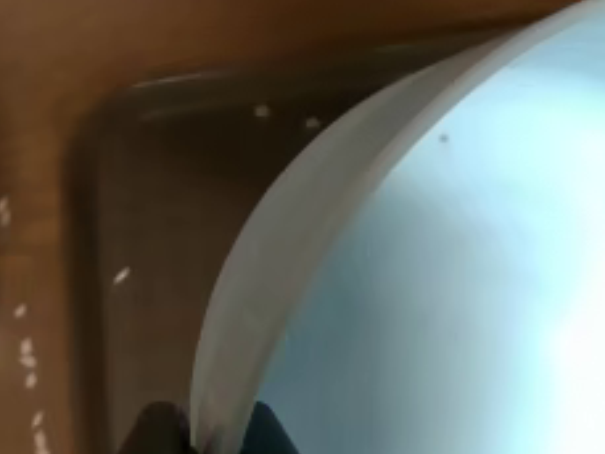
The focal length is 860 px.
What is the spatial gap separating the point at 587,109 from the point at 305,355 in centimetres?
5.6

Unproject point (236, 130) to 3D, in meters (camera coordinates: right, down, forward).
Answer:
(-0.034, -0.049, 0.429)

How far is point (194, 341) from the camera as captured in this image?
39.7 cm

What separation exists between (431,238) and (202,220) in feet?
0.943

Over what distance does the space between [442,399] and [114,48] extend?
1.143 ft

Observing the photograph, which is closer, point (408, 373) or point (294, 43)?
point (408, 373)

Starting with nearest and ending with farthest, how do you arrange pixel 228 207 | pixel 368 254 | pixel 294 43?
1. pixel 368 254
2. pixel 228 207
3. pixel 294 43

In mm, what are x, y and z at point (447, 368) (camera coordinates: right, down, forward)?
(22, 22, 141)

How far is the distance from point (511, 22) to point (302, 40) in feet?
0.353

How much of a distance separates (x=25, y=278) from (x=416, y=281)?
0.310 metres

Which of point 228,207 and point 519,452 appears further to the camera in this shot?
point 228,207

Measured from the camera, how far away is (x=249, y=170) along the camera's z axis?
1.387 ft

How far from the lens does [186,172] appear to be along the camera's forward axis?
0.422 metres

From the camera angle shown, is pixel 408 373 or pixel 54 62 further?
pixel 54 62

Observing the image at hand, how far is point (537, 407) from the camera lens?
0.147 metres

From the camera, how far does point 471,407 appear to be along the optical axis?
0.473 ft

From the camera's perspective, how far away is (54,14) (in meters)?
0.452

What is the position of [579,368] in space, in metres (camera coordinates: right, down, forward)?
(0.044, 0.022, 0.147)

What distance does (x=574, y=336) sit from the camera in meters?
0.146

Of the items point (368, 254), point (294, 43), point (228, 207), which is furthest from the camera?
point (294, 43)

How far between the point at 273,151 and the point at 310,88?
3.9cm

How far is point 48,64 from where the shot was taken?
0.442 m

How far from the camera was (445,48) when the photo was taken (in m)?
0.440
